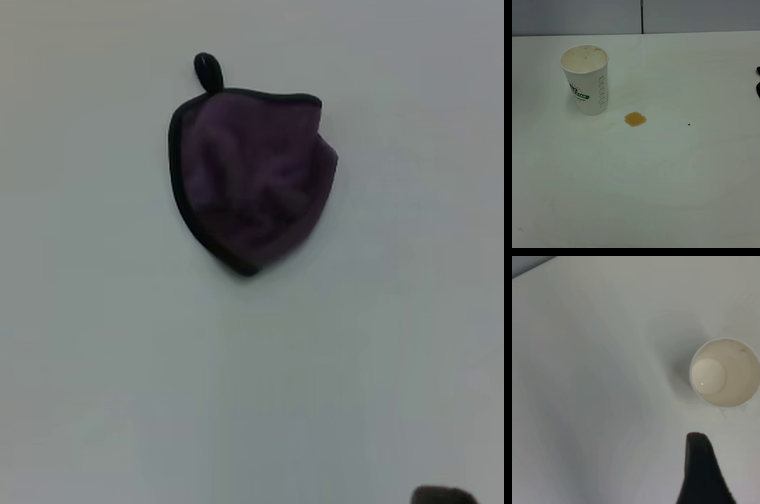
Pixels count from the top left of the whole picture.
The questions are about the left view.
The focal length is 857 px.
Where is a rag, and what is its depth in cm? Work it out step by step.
Location: (252, 180)
Edge pixels: (168, 142), (325, 205)
Apparent span = sqrt((325 - 168)**2 + (205 - 142)**2) = 169 px
Actual span ~ 12.3 cm
Depth = focal length * actual span / apparent span = 857 * 12.3 / 169 = 62.4 cm
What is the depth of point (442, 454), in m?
0.508
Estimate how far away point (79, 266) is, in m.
0.564
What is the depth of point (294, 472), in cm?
49.7
